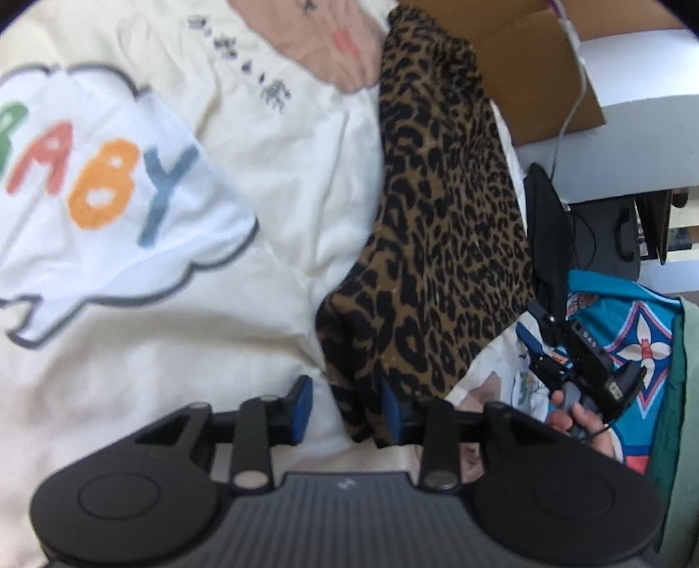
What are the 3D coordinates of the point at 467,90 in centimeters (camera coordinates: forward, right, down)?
(30.1, 14.4, -25.9)

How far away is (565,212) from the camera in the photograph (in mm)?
579

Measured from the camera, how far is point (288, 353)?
0.154 m

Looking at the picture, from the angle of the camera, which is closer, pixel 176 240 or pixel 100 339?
pixel 100 339

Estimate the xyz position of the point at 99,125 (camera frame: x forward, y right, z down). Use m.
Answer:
(0.097, -0.113, -0.083)

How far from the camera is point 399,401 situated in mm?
107

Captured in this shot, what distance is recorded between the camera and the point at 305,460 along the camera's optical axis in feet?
0.529

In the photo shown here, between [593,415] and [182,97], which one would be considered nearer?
[182,97]

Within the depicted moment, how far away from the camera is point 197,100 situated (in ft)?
0.423

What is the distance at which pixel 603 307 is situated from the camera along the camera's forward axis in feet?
1.724

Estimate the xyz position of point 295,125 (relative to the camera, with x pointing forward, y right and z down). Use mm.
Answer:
(177, -32, -114)

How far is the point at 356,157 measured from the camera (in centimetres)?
21.2

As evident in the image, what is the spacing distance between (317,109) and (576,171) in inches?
23.49

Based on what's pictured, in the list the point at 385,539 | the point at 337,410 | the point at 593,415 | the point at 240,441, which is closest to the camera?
the point at 385,539

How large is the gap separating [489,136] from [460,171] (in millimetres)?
138

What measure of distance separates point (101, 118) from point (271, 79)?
0.364 feet

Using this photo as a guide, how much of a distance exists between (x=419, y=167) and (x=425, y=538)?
8.81 inches

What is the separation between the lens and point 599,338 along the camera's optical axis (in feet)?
1.700

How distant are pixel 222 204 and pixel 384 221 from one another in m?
0.101

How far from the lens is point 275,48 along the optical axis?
166 mm

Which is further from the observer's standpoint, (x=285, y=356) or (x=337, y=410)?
(x=337, y=410)

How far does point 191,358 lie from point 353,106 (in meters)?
0.210

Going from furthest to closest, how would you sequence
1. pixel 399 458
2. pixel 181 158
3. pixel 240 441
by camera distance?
pixel 399 458 → pixel 181 158 → pixel 240 441
